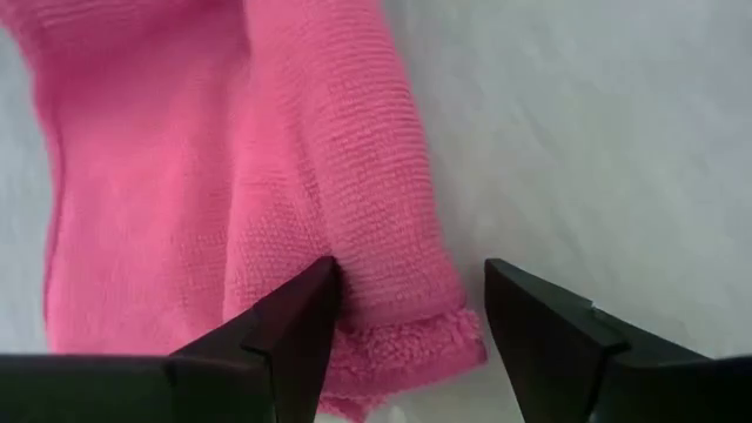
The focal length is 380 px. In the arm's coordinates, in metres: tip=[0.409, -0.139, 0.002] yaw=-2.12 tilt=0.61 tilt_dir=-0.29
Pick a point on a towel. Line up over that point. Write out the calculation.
Towel: at (228, 116)
Going straight down, the gripper lands at: (414, 281)
Offset right in the image: about -0.065 m
Offset up in the image: about 0.058 m
Image right, in the arm's axes = (cos(yaw), sin(yaw)) = (cos(-2.12), sin(-2.12)) = (-0.522, -0.853)
Image up, in the arm's axes = (-sin(yaw), cos(yaw)) = (0.853, -0.522)
Move = offset right * image right + offset up * image up = -0.065 * (-0.522, -0.853) + 0.058 * (0.853, -0.522) = (0.083, 0.025) m
Goal = tip + move = (0.409, -0.139) + (0.083, 0.025) = (0.492, -0.114) m
Distance to move = sqrt(0.083^2 + 0.025^2) = 0.087 m
Lined up already (within 0.02 m)? 0.087 >= 0.02, so no
